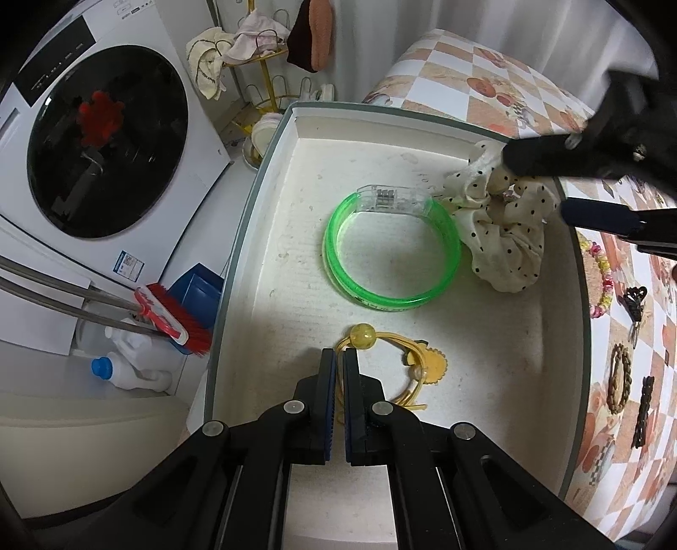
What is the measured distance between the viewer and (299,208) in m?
0.164

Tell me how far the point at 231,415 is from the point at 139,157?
27.88 inches

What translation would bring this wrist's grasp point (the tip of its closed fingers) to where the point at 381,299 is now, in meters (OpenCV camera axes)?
(0.021, -0.029, 0.006)

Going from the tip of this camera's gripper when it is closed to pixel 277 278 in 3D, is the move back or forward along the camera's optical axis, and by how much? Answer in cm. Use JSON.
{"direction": "forward", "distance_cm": 2.1}

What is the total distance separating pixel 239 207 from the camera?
0.836 meters

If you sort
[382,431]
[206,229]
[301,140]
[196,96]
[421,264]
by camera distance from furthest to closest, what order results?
[206,229]
[196,96]
[301,140]
[421,264]
[382,431]

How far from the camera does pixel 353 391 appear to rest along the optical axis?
0.298 feet

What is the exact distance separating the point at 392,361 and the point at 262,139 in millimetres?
768

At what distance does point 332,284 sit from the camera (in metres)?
0.149

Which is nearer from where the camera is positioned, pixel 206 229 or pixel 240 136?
pixel 206 229

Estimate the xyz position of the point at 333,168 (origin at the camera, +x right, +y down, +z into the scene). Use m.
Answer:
(-0.006, -0.087, 0.173)

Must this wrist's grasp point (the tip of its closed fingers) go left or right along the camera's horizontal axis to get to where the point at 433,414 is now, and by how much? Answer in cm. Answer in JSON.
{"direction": "right", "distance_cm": 5.1}

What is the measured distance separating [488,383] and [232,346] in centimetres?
14.5

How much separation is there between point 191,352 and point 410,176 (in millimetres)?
689

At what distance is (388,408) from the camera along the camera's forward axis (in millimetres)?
79

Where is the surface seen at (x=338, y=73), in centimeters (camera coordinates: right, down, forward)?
(-1.0, -71.3, 64.6)

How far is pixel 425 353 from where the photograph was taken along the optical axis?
12.9 cm

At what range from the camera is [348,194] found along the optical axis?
0.166 metres

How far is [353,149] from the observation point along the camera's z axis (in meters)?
0.178

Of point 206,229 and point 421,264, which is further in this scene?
point 206,229

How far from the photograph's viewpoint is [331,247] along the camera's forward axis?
14.5 centimetres

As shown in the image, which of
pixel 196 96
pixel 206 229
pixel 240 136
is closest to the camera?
pixel 196 96

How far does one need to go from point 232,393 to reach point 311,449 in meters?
0.078

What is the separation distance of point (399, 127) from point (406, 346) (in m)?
0.153

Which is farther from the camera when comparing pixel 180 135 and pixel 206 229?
pixel 206 229

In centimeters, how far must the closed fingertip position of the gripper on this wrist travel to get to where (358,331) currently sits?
1.6

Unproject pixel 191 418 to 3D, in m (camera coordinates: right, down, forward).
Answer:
(-0.103, 0.089, 0.142)
